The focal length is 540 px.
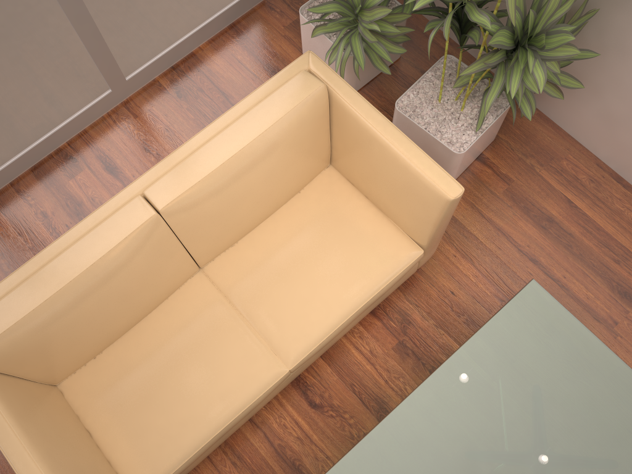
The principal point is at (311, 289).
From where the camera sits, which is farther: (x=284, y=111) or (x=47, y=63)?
(x=47, y=63)

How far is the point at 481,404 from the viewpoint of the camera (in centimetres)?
196

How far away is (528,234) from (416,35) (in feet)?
4.42

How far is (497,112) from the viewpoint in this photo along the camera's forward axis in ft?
8.64

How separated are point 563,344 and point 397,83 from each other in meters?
1.77

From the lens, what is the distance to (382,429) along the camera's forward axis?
1944mm

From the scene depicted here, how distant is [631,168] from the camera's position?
2737 mm

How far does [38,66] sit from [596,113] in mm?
2692

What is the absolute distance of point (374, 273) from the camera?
2269 millimetres

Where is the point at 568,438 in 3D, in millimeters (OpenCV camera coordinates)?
(900, 521, 1911)

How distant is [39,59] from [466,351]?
2315 millimetres

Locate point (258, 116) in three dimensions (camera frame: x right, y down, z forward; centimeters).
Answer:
(-20, -65, 205)

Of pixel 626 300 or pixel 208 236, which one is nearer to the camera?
pixel 208 236

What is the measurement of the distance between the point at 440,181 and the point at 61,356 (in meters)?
1.56

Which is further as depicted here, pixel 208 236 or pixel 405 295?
pixel 405 295

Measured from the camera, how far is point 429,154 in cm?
272

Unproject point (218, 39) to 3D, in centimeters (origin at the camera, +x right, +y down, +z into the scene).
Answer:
(-55, -147, 319)

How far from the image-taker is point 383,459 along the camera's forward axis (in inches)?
75.4

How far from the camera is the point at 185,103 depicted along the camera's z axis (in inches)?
121

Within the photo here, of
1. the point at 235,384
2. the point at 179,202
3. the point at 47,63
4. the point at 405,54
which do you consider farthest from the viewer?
the point at 405,54

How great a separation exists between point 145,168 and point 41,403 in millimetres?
1433

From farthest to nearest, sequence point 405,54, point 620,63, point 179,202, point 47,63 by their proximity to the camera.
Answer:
point 405,54 → point 47,63 → point 620,63 → point 179,202

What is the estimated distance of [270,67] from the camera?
10.2 ft
